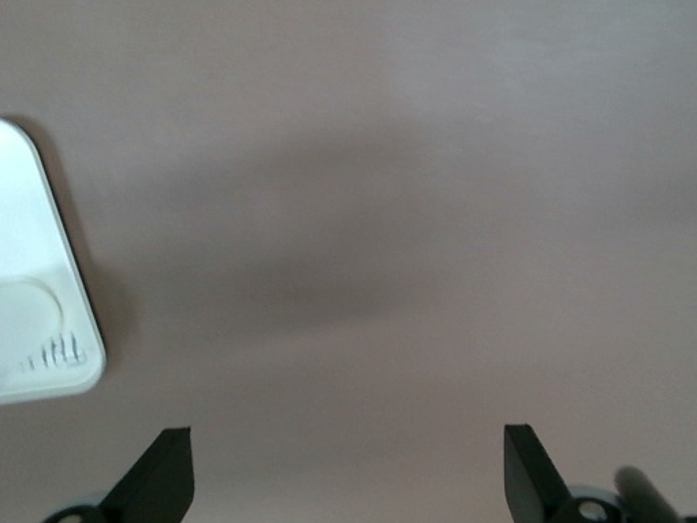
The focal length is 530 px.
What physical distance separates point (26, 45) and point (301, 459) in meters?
0.375

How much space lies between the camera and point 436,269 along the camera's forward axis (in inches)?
15.08

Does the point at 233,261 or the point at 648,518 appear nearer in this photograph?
the point at 648,518

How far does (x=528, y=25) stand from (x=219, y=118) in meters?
0.219

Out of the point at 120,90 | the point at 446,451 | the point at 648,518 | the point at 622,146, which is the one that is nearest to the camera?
the point at 648,518

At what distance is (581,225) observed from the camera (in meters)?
0.358

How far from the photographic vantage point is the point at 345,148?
14.52 inches

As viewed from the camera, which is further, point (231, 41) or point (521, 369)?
point (521, 369)

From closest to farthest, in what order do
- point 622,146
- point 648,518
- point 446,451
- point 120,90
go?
point 648,518 → point 622,146 → point 120,90 → point 446,451

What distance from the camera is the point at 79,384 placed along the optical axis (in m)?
0.446

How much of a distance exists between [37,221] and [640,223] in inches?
17.34

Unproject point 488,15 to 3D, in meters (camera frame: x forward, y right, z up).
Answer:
(0.331, 0.091, 0.160)

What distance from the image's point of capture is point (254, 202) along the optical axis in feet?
1.278

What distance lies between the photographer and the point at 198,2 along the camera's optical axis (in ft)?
1.170

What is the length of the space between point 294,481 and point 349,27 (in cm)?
35.9

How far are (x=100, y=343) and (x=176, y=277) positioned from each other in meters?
0.086

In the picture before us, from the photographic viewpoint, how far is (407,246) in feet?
1.251

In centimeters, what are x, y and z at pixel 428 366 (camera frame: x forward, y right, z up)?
(40.5, 6.2, -8.0)

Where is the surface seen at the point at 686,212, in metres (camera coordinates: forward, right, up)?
(0.345, 0.232, 0.034)

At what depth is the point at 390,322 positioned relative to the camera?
15.74 inches

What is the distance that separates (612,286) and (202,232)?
0.302 m

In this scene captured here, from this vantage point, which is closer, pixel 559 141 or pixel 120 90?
pixel 559 141

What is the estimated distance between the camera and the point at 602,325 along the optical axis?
14.79 inches
